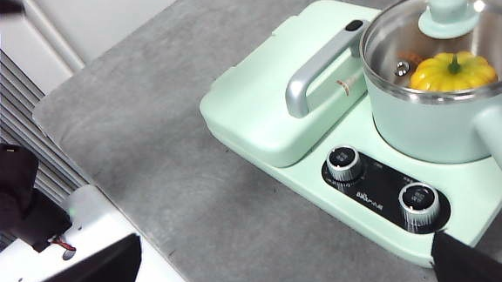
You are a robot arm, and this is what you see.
(1) If a robot that mixes up left and right were told to grab the one on the right in this view, which of the chrome handle or the glossy yellow pumpkin would it grab?
Solution: the chrome handle
(2) Putting the glossy yellow pumpkin and the chrome handle in a lunchbox without changing their sideways order in the image, on which side does the chrome handle end up: right or left?
Solution: left
(3) Does a rightward nudge carry the lid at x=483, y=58 away from the centre or toward the centre of the image?
Solution: away from the centre
(4) Gripper shoves the lid sideways, camera view: which way does it go, left or right?
Solution: right
